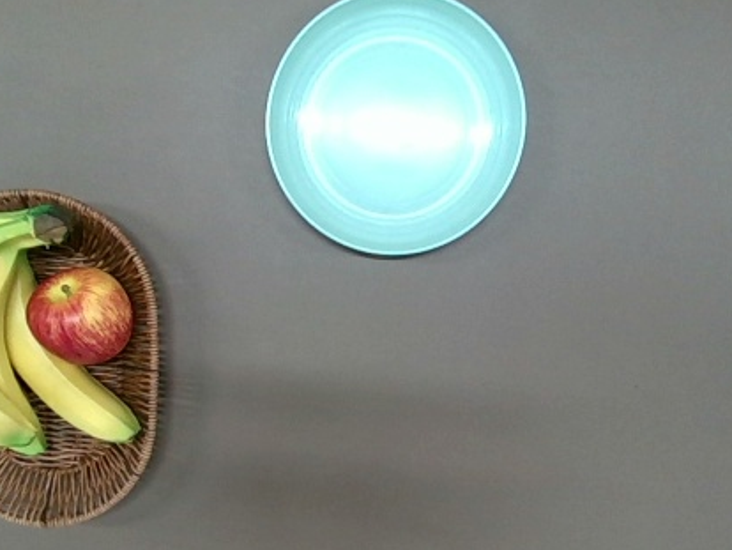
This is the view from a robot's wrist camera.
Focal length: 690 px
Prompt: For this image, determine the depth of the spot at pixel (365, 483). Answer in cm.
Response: It's about 57.7 cm away.

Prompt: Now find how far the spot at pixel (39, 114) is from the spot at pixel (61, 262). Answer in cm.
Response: I get 12.2 cm.

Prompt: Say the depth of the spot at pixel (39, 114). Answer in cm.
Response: About 55.6 cm.

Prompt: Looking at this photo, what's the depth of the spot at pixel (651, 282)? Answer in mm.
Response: 570 mm.

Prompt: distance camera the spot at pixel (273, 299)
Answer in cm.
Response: Roughly 56.8 cm.

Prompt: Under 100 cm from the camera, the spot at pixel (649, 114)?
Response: yes

